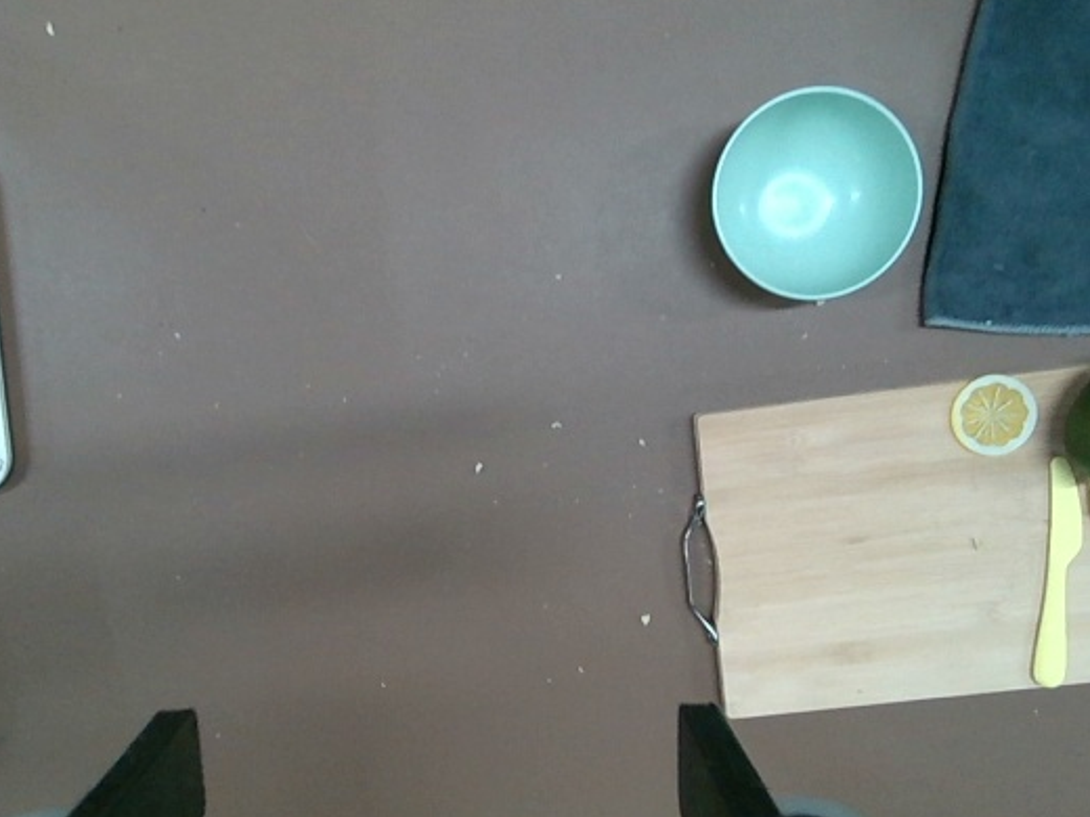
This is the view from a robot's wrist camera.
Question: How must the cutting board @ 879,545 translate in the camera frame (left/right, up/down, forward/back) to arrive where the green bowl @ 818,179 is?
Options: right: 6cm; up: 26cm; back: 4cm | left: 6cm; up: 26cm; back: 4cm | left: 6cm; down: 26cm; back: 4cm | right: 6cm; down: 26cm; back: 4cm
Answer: left: 6cm; up: 26cm; back: 4cm

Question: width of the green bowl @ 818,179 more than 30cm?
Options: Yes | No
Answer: No

